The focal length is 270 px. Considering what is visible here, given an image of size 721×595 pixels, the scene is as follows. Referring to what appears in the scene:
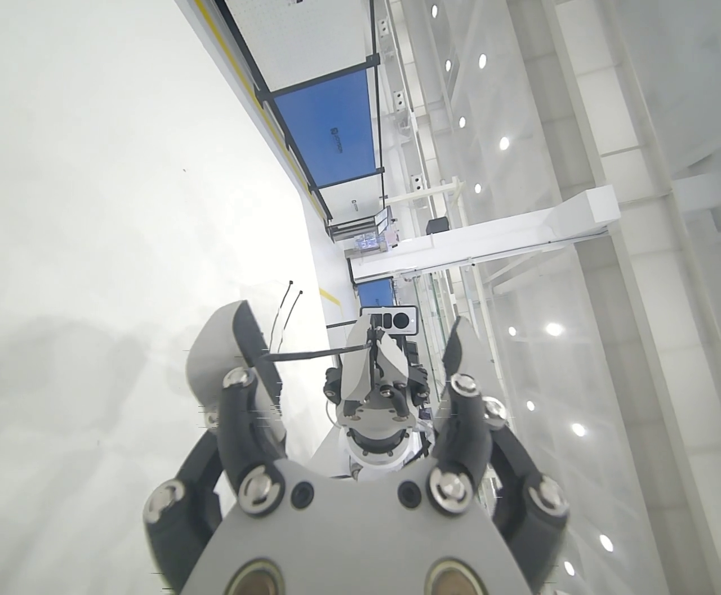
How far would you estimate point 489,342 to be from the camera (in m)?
4.486

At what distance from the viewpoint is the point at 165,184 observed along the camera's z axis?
0.743 feet

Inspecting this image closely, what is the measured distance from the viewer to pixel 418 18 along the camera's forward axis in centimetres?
428.9

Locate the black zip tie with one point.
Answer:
[315, 354]

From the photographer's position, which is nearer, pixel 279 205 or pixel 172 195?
pixel 172 195

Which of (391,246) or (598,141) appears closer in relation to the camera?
(598,141)

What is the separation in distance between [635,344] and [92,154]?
354.2cm

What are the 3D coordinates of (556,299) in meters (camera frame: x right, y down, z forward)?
(2.459, -0.159, 3.115)

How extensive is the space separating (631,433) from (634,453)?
0.631 ft

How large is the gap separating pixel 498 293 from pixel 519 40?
318.7cm

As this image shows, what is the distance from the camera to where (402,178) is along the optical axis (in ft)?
14.867

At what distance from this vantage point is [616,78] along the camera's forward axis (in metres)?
2.111

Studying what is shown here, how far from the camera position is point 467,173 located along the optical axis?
167.33 inches

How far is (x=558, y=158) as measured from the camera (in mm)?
2708

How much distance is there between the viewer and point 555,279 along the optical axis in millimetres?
3085

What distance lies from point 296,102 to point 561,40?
8.565 feet

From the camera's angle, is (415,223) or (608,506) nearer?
(608,506)

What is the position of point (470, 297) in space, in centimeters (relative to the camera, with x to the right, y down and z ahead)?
(199.7, -25.7, 445.2)
